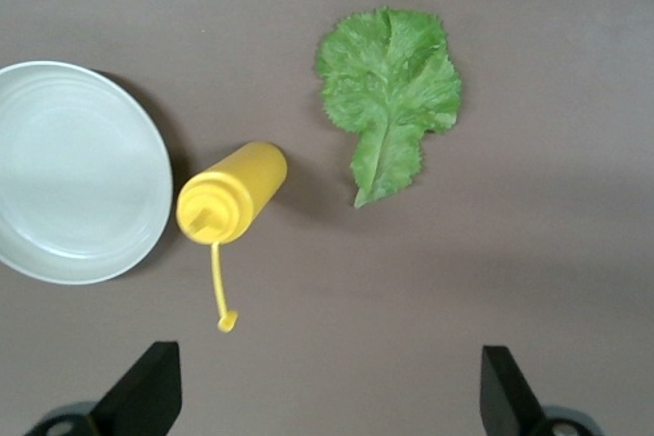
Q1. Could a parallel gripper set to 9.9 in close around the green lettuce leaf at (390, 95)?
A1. Yes.

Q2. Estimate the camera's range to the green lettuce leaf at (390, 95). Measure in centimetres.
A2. 42.3

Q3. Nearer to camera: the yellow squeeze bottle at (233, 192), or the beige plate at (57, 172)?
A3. yellow squeeze bottle

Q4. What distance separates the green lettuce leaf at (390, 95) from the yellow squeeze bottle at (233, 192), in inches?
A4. 6.5

